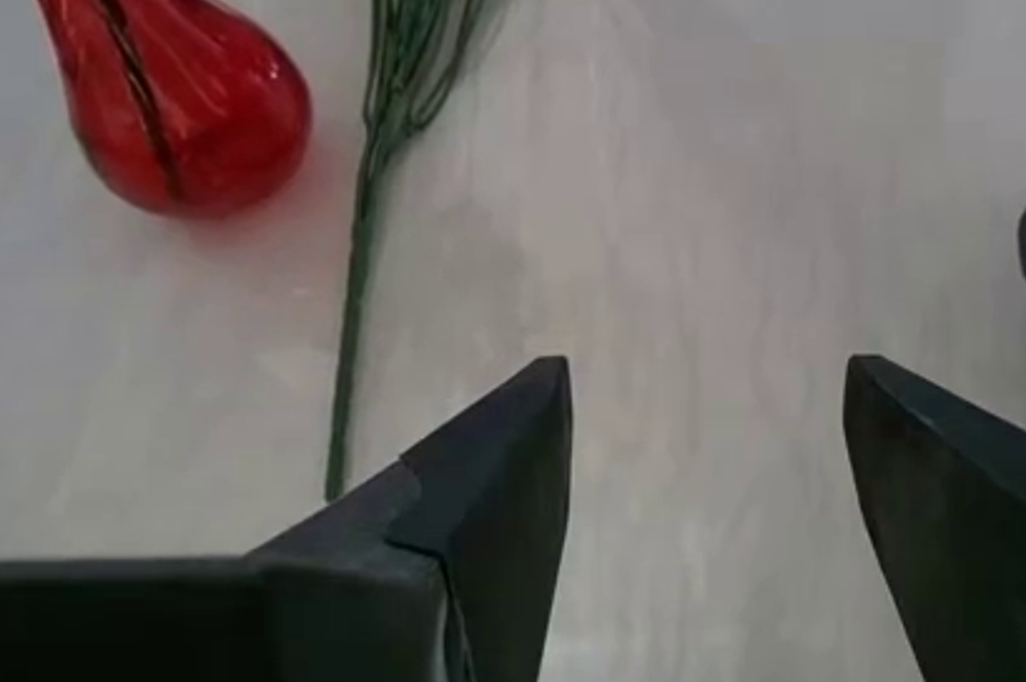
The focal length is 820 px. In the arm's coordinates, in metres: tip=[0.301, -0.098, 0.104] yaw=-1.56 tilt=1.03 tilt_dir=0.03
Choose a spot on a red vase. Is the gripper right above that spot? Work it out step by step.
Red vase: at (199, 78)
Going straight down, the gripper lands at: (694, 613)
Gap right in the picture ≈ -0.135 m
Gap up in the picture ≈ 0.130 m
Picture right, in the arm's axes = (cos(yaw), sin(yaw)) = (cos(-1.56), sin(-1.56)) = (0.011, -1.000)
Picture up, in the arm's axes = (-sin(yaw), cos(yaw)) = (1.000, 0.011)
Move = gap right · picture right + gap up · picture up = -0.135 · (0.011, -1.000) + 0.130 · (1.000, 0.011) = (0.129, 0.136) m
New position = tip + move = (0.301, -0.098) + (0.129, 0.136) = (0.430, 0.038) m
Length of the move = √(0.129² + 0.136²) = 0.187 m
Lined up (within 0.02 m)? 0.187 ≥ 0.02, so no
